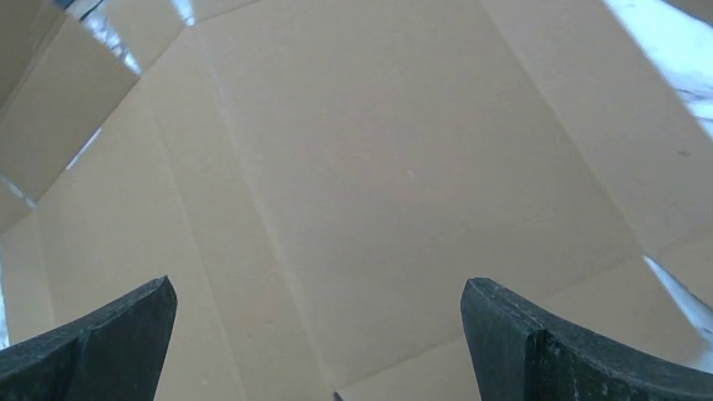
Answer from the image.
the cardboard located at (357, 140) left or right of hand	right
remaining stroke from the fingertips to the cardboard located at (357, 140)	14.7 centimeters
